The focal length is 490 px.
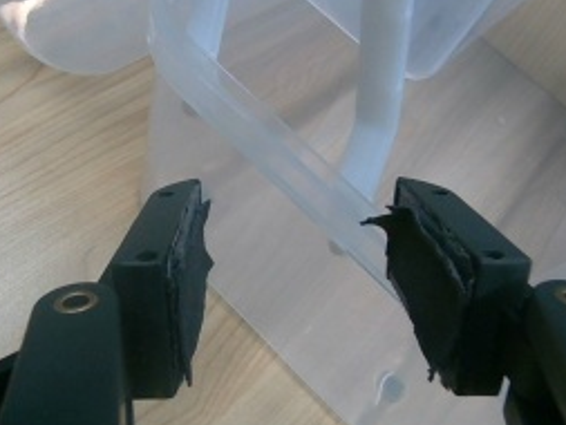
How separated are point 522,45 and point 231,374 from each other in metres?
0.358

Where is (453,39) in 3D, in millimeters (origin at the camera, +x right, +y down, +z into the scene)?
(38, -38, 110)

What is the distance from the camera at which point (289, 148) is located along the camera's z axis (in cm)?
12.2

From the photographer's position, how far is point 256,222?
233 millimetres

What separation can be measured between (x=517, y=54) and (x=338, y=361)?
30.7 cm

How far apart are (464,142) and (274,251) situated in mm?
159

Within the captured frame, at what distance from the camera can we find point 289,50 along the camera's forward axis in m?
0.303

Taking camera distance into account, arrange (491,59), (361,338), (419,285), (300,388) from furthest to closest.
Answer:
(491,59) → (361,338) → (300,388) → (419,285)

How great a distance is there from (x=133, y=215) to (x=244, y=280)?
0.058 metres

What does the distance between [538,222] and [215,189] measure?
19.8 cm

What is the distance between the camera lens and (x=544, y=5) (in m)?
0.452

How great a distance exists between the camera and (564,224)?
30.3cm

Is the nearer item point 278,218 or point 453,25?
point 453,25

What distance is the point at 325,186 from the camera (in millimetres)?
122

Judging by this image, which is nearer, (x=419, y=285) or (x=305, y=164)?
(x=419, y=285)

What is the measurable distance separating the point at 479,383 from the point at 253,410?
12.4 cm

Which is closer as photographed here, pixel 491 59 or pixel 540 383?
pixel 540 383

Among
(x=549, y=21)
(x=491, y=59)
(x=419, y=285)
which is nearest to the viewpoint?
(x=419, y=285)

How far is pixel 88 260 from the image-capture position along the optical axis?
0.648 ft

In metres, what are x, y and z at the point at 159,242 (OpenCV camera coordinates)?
(-0.021, 0.005, 0.083)

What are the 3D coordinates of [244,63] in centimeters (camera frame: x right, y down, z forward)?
(-2.3, -8.6, 28.4)

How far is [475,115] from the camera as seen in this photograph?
33.2cm

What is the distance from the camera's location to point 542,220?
0.988 ft
